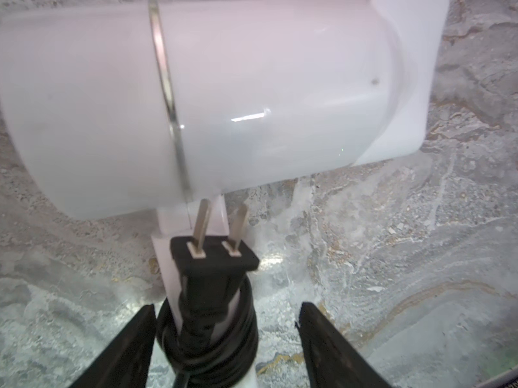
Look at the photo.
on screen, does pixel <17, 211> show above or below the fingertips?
Above.

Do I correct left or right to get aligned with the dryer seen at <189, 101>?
Left.

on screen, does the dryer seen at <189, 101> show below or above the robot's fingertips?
Above.

